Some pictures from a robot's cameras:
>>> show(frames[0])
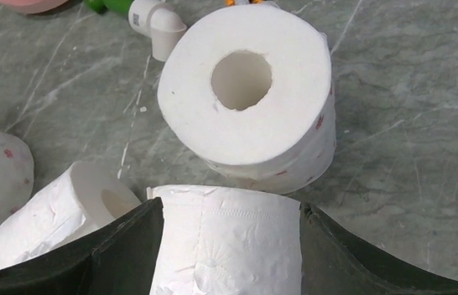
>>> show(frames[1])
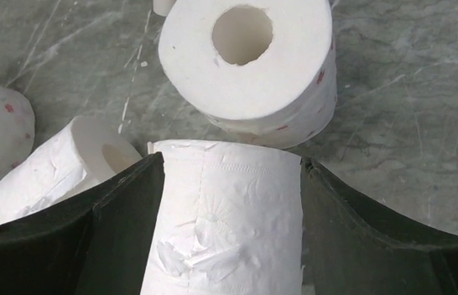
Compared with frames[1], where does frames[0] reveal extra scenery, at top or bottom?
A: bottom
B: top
B

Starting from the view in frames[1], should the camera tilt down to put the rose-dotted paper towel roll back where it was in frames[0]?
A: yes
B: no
B

